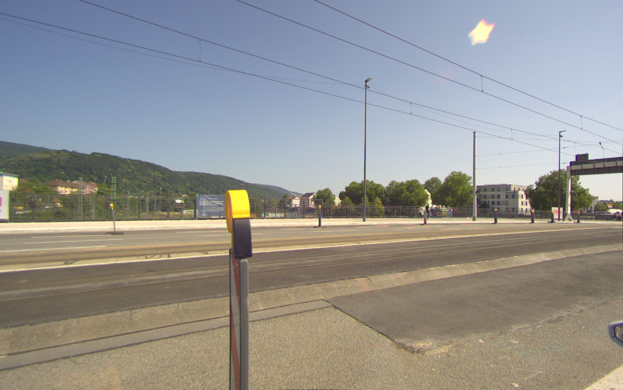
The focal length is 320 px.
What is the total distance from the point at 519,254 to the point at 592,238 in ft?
20.4

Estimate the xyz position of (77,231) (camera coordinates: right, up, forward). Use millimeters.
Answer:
(-11909, -1653, 16058)

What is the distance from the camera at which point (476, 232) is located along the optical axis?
13.8 m

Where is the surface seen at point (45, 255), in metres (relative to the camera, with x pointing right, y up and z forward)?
(-5.88, -1.23, 7.00)

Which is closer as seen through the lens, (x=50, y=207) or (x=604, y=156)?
(x=50, y=207)

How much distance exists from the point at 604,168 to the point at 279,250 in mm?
53696

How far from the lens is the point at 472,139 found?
36433mm

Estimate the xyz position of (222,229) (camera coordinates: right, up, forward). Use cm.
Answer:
(-498, -167, 1743)

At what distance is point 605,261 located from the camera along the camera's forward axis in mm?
7929

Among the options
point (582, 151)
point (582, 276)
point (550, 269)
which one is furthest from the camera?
point (582, 151)

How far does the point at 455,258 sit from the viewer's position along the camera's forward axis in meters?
7.05

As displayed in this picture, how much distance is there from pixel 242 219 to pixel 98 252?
17.4m

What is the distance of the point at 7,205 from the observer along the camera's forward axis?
791 inches

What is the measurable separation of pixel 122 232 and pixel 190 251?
10030mm

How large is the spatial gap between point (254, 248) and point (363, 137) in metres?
22.1

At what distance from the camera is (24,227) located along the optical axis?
16710 millimetres

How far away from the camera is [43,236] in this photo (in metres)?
13.6

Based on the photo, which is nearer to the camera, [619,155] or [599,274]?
[599,274]

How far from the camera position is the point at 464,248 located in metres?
8.69

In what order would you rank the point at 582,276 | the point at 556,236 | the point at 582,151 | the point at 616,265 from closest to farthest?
1. the point at 582,276
2. the point at 616,265
3. the point at 556,236
4. the point at 582,151

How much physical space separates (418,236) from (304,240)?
4266mm

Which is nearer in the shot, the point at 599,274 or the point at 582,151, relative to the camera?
the point at 599,274

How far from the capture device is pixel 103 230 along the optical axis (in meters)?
16.5
